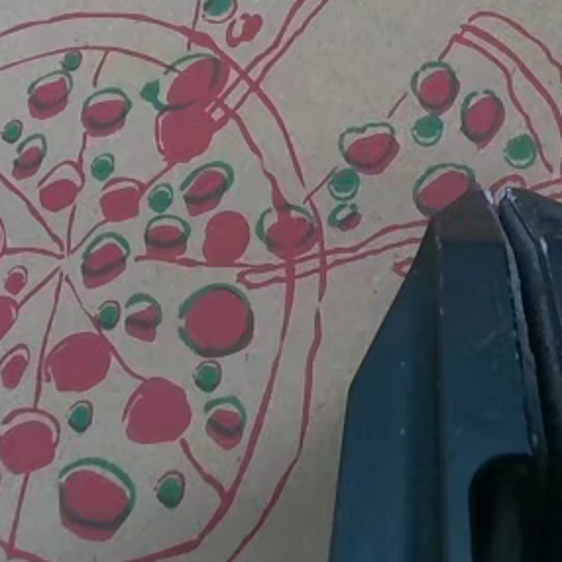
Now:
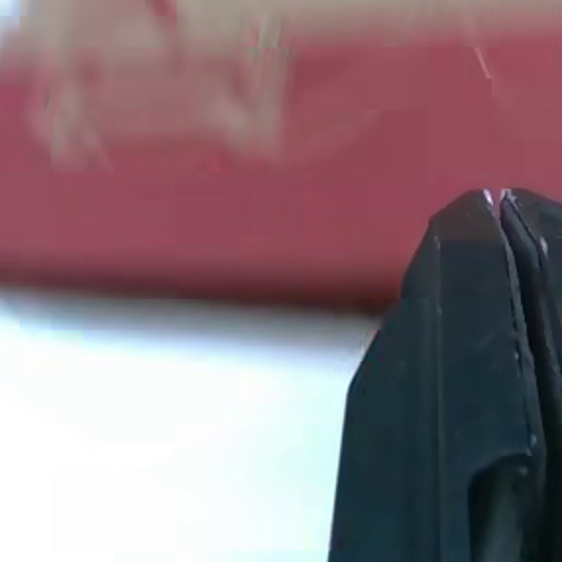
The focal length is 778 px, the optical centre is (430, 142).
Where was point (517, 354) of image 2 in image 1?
on the gripper
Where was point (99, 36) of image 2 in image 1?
out of view
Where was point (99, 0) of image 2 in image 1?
out of view
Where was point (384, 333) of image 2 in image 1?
on the gripper
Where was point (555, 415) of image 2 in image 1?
on the gripper
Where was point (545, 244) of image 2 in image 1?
on the gripper
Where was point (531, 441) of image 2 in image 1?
on the gripper
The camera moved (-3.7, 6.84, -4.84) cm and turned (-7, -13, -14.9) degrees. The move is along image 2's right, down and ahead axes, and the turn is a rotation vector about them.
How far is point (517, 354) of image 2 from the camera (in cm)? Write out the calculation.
Match in image 1: it moves with the camera, so can't triangulate
Depth by eye: about 6.5 cm
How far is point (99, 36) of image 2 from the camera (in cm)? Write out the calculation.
Match in image 1: out of view, so can't triangulate
Depth by eye: about 15.5 cm
